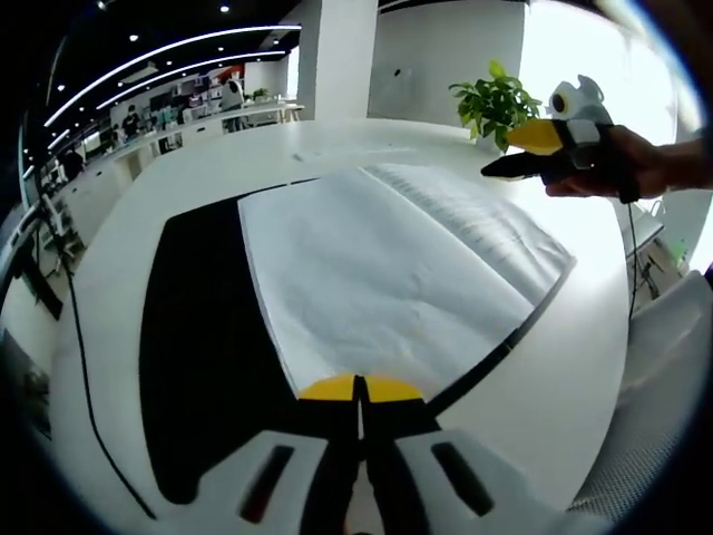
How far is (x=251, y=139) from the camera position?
570 millimetres

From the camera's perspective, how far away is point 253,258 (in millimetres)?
190

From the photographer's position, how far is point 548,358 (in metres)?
0.129

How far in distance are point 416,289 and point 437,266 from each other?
33 millimetres

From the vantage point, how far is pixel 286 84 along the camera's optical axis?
15.740ft

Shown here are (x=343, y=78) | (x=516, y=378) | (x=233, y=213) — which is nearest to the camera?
(x=516, y=378)

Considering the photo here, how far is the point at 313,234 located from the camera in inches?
8.56

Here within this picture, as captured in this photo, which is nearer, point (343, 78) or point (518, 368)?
point (518, 368)

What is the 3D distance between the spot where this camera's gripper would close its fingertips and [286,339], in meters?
0.055

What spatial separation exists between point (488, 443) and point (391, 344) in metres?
0.090

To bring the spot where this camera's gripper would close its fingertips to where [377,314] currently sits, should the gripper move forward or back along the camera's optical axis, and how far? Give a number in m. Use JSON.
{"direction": "forward", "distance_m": 0.038}

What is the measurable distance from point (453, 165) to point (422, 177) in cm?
19.0

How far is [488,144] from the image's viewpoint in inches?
26.56

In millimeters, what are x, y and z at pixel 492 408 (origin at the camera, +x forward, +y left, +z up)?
(108, -82, -87)

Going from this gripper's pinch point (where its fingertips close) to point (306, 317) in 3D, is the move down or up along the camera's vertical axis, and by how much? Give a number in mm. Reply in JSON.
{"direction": "up", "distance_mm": 26}

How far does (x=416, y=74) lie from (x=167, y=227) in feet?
10.855

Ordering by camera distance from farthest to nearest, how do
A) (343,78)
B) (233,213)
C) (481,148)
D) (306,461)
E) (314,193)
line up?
(343,78)
(481,148)
(314,193)
(233,213)
(306,461)

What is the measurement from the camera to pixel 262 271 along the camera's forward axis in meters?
0.179

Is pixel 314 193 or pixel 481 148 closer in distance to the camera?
pixel 314 193

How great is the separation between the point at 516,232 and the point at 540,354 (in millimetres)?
164

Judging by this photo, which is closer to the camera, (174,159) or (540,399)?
(540,399)

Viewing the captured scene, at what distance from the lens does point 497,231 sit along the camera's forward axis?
0.238m

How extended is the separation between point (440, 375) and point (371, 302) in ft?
0.222

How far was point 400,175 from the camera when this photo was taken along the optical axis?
1.069 feet

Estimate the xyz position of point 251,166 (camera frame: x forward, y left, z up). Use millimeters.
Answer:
(378, 203, 188)

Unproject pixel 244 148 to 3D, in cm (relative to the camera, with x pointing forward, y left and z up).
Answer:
(49.3, 29.3, 30.2)

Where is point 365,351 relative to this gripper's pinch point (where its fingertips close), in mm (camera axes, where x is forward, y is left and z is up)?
(18, 0, 8)
